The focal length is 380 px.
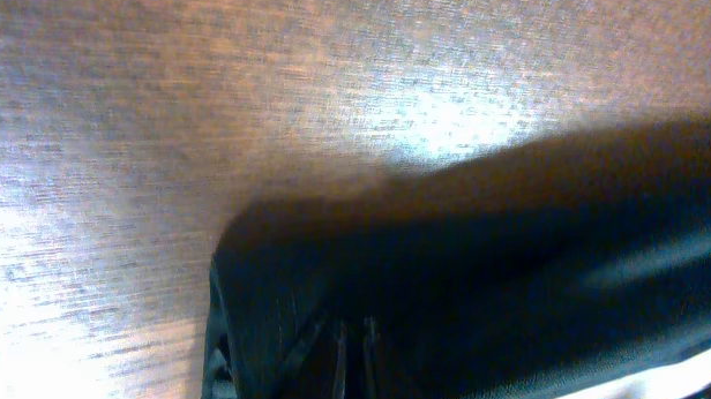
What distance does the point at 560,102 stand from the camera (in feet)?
0.397

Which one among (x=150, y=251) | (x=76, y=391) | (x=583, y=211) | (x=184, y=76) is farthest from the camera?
(x=583, y=211)

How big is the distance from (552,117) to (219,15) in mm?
105

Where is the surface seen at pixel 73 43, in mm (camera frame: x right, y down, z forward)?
(-54, -30, 71)

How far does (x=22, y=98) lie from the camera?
0.242 feet

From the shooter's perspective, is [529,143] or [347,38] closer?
[347,38]

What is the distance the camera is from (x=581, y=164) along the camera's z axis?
0.142 meters

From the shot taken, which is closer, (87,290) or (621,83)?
(87,290)

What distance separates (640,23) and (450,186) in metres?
0.076

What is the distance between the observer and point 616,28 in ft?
0.367

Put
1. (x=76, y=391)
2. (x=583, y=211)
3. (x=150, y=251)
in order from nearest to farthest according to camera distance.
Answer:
(x=150, y=251) → (x=76, y=391) → (x=583, y=211)

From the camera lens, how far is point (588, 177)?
0.148m

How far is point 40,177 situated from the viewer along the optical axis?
83 mm

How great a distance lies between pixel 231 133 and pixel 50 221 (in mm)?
48

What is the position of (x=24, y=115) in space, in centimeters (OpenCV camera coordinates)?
(-6.7, -1.7, 7.5)

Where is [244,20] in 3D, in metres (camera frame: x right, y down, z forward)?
(-0.023, -0.038, 0.079)

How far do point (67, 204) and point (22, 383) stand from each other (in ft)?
0.224

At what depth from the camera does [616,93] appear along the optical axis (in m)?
0.128

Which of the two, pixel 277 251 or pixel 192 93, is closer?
pixel 192 93

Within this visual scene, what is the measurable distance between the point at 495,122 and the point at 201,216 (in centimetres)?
9.2

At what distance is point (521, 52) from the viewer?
0.106 meters

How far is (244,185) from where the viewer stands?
10.1 cm

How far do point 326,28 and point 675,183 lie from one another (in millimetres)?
181
